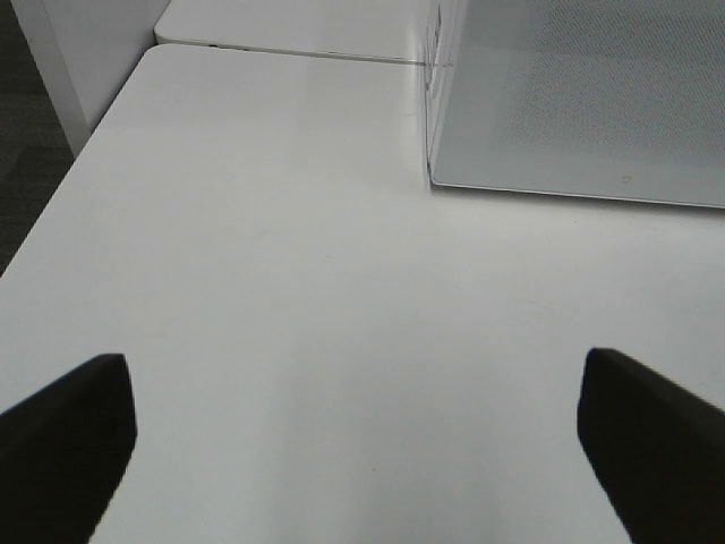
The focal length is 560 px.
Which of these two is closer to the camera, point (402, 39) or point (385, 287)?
point (385, 287)

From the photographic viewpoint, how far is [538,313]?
452 mm

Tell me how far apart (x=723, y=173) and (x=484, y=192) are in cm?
20.4

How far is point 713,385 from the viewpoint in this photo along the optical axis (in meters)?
0.415

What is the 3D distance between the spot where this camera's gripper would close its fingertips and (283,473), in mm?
269

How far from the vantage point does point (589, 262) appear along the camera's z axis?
49.1 centimetres

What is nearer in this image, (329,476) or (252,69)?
(329,476)

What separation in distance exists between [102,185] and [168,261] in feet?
0.408

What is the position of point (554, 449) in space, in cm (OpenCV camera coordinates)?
(13.0, 13.6, 37.8)

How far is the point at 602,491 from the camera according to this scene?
1.184 ft

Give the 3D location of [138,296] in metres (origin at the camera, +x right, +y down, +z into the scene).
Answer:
(-0.177, 0.039, 0.450)

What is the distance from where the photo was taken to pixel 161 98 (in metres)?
0.638

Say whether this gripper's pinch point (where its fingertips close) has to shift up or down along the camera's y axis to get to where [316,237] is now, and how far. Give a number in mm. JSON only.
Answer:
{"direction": "up", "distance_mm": 41}

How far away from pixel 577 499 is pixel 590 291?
0.573 feet

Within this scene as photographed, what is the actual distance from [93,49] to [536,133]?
46.2 centimetres

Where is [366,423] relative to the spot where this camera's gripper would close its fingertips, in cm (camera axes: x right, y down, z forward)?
(0.4, 8.9, 26.4)

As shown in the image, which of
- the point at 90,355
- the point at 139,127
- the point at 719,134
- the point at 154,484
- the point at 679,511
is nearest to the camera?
the point at 679,511

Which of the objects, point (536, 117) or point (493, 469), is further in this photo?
point (536, 117)

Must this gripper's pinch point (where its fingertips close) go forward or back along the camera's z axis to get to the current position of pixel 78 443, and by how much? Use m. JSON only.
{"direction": "back", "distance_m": 0.022}

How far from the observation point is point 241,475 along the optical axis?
0.358m

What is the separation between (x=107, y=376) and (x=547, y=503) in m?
0.327

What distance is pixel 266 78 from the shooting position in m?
0.671

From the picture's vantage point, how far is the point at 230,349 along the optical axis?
42.0 centimetres

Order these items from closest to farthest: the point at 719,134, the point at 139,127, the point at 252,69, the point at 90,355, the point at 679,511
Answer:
1. the point at 679,511
2. the point at 90,355
3. the point at 719,134
4. the point at 139,127
5. the point at 252,69

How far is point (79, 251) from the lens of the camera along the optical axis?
1.575 ft

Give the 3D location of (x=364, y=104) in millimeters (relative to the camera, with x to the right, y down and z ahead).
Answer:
(4, -163, 642)

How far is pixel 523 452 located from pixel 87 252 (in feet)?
1.248
